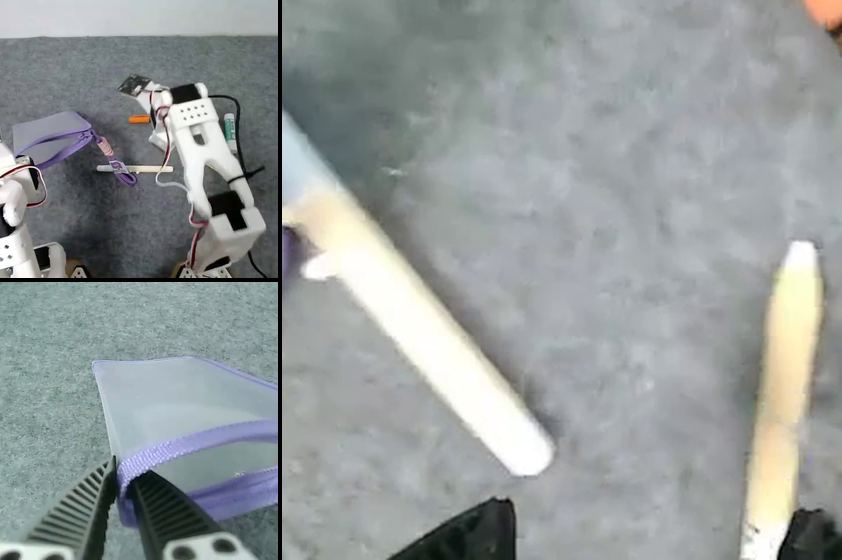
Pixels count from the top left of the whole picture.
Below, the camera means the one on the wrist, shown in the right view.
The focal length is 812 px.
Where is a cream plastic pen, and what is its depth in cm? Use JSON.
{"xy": [770, 487], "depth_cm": 20.4}
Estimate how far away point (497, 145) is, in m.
0.180
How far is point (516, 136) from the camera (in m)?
0.180
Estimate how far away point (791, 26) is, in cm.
17.7
